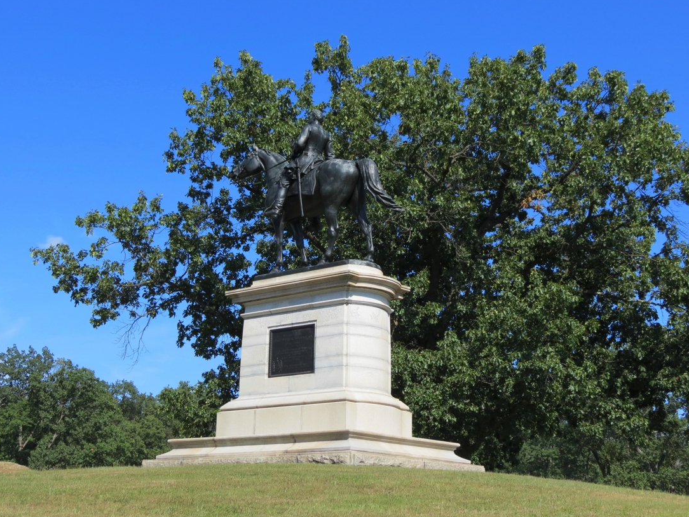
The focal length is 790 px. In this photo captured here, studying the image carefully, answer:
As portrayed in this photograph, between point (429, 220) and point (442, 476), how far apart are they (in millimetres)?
13464

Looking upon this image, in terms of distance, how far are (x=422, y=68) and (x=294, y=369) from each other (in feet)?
48.6

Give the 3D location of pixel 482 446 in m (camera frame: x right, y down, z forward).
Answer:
(4.55, 6.19, 26.22)

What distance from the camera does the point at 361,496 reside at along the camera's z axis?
31.1ft

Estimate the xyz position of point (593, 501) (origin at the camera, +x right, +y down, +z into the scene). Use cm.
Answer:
(316, 308, 1008)

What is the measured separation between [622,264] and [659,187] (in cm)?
298

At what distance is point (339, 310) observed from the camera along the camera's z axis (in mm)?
15083

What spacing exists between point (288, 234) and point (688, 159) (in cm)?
1288

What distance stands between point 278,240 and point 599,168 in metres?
11.2

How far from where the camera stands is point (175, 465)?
14723mm

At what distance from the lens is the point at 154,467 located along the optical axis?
13.5 metres

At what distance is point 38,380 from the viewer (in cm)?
6752

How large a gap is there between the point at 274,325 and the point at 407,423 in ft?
10.6

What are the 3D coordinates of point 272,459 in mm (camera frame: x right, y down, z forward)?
(-1238, 3477, 13765)

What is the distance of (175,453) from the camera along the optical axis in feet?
50.9

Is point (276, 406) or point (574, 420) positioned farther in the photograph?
point (574, 420)

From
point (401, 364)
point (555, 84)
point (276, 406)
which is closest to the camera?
point (276, 406)

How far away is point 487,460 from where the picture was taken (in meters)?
27.1

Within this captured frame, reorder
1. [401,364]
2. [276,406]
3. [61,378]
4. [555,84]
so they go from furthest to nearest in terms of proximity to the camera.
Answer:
[61,378] > [555,84] > [401,364] > [276,406]

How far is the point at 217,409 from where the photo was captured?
2422 cm

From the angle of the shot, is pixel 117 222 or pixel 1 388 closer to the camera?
pixel 117 222

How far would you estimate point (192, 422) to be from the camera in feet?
80.5

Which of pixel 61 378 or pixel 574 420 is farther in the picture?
pixel 61 378
